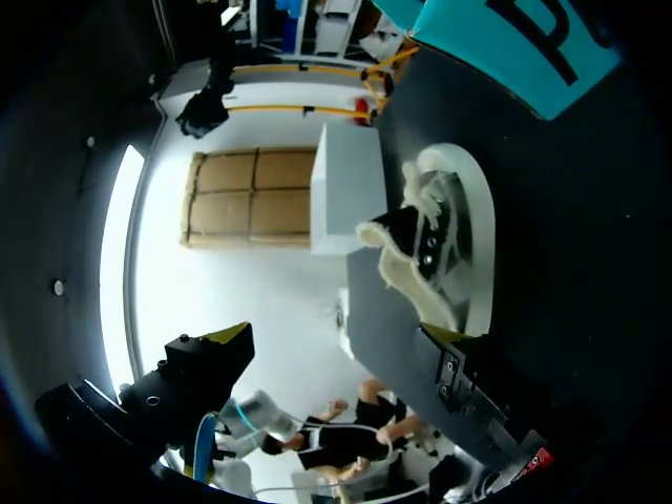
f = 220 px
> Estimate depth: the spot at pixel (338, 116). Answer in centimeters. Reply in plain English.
I'd estimate 190.8 cm.
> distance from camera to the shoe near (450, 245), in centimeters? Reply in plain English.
The camera is 19.7 cm from the shoe near (450, 245).
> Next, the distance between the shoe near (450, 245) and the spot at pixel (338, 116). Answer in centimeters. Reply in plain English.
Roughly 215.3 cm.
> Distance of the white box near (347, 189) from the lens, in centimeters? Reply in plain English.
It's roughly 47.4 cm from the lens.
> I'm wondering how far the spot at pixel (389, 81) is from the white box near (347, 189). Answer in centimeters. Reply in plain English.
I get 199.0 cm.
